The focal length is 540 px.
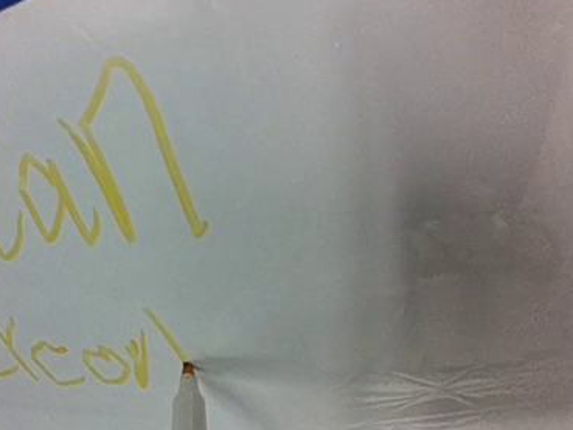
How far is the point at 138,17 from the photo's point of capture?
0.294 feet

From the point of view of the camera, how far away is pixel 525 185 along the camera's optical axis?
8.9cm

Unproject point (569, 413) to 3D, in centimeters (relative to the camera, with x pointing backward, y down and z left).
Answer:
(-11.4, 4.6, -7.1)

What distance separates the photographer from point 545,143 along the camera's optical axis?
0.084 m

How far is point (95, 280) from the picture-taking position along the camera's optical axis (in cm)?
13.0

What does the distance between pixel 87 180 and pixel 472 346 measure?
0.093 meters

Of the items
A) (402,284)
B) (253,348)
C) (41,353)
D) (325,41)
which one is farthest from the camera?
(41,353)

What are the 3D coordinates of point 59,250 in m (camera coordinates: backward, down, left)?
(-0.128, 0.009, 0.058)

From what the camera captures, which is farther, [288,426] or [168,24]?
[288,426]

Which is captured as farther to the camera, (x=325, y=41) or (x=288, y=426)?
(x=288, y=426)

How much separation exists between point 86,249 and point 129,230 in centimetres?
1.6

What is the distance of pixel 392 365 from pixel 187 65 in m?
0.079

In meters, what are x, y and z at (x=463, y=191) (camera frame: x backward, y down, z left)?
(-0.094, -0.005, -0.032)

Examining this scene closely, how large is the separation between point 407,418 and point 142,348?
74mm

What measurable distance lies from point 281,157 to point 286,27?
2.5 centimetres

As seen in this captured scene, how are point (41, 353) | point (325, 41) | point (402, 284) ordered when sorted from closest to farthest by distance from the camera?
point (325, 41) → point (402, 284) → point (41, 353)

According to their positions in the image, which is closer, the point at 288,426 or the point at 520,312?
the point at 520,312

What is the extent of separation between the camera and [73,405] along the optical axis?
17.0 cm

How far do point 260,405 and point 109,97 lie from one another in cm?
9.1

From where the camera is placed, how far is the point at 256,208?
0.349 feet

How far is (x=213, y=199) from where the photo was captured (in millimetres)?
108

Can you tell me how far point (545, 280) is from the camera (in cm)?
9.8

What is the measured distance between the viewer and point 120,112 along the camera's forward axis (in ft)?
0.333
